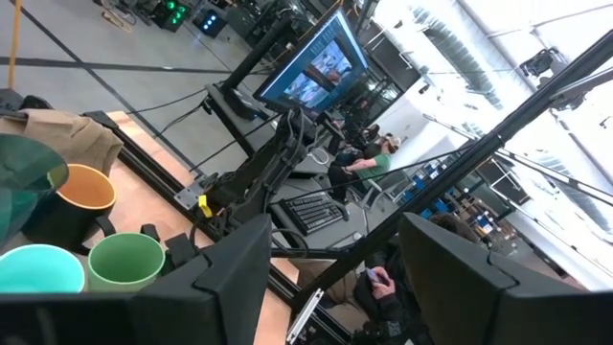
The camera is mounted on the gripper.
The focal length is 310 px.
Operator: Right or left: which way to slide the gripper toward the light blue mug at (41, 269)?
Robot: Left for the light blue mug at (41, 269).
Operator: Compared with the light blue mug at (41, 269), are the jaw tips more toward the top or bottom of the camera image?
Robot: The jaw tips are nearer the top of the camera image than the light blue mug at (41, 269).
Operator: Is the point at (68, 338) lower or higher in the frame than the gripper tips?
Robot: The point at (68, 338) is lower in the frame.
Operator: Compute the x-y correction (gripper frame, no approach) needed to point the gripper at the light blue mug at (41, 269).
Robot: You'd move 336 mm to the left and 180 mm down.
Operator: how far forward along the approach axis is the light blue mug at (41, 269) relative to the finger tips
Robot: 214 mm in the pointing direction.
